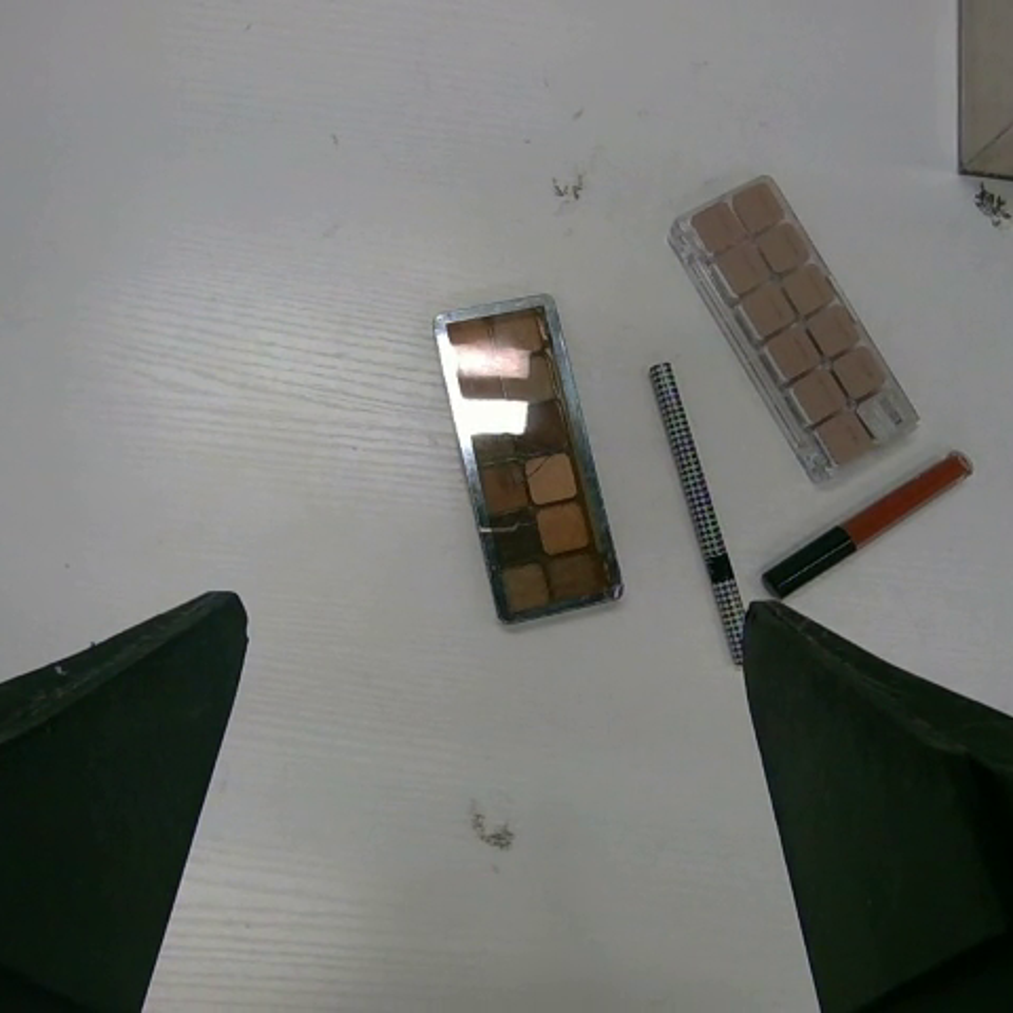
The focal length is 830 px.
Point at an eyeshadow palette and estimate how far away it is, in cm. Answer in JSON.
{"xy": [750, 258], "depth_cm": 35.2}
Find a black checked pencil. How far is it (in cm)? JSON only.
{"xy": [661, 374], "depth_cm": 34.5}
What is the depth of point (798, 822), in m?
0.12
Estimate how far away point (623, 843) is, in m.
0.32
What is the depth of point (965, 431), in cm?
36.0
